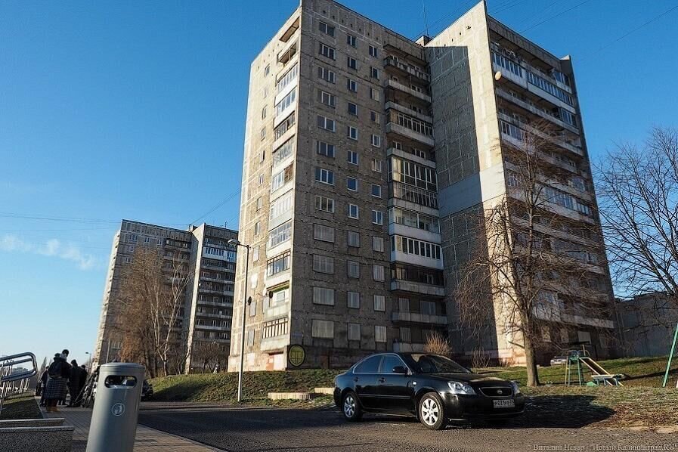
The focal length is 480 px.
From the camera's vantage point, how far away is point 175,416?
49.4ft

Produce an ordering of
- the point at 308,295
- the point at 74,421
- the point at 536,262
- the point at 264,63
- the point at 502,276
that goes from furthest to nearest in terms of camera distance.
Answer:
1. the point at 264,63
2. the point at 308,295
3. the point at 502,276
4. the point at 536,262
5. the point at 74,421

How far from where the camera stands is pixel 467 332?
41594mm

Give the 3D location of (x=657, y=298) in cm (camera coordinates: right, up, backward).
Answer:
(1440, -329, -2161)

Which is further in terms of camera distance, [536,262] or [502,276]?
[502,276]

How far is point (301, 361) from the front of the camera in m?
36.1

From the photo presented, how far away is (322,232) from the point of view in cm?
4053

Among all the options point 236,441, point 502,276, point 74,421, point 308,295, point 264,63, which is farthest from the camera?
point 264,63

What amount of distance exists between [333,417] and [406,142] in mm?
39646

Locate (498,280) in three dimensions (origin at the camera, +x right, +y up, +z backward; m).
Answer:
(6.07, -2.06, -18.22)

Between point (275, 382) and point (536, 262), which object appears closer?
point (536, 262)

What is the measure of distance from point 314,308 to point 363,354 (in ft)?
18.7

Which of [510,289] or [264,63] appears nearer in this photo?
[510,289]

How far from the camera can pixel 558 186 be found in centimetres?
4231

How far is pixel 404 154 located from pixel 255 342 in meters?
22.8

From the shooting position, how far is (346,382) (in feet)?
37.6

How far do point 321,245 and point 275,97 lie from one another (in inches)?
678

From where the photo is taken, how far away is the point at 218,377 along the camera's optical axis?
3003 centimetres

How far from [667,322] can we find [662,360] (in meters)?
3.41

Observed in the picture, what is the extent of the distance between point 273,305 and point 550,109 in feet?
118

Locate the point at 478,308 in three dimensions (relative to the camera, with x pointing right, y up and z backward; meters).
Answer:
(5.55, -3.30, -19.09)

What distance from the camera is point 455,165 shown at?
47.0 m

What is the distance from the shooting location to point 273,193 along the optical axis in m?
43.8
